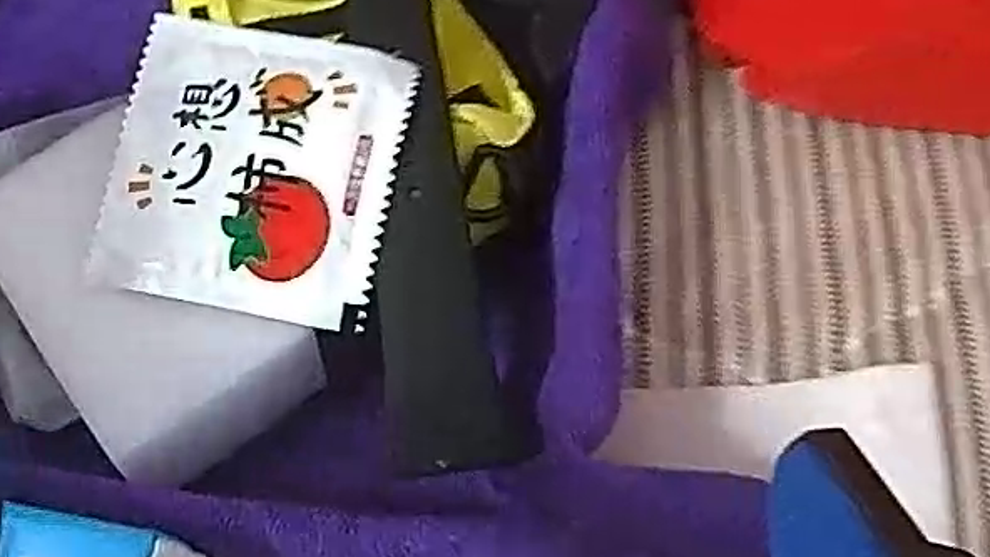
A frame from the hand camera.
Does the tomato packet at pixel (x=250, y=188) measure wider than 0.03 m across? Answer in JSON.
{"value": true}
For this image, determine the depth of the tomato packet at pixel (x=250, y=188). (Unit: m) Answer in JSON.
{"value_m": 0.216}
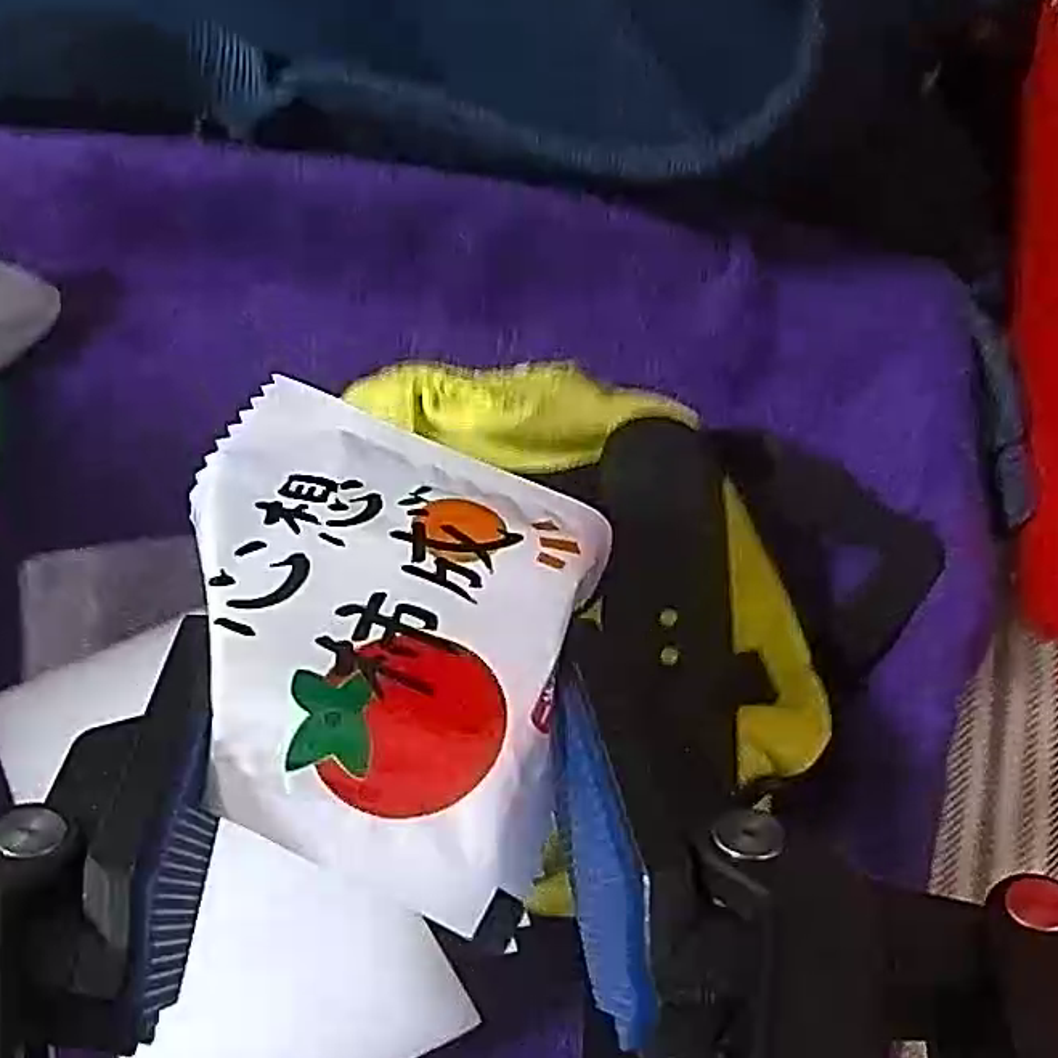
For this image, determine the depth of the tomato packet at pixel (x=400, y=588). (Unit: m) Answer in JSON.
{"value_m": 0.118}
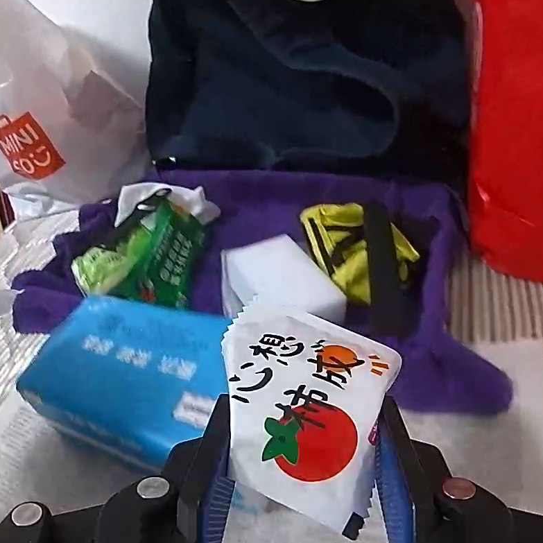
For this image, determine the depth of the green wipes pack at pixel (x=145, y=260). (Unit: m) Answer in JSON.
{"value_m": 0.314}
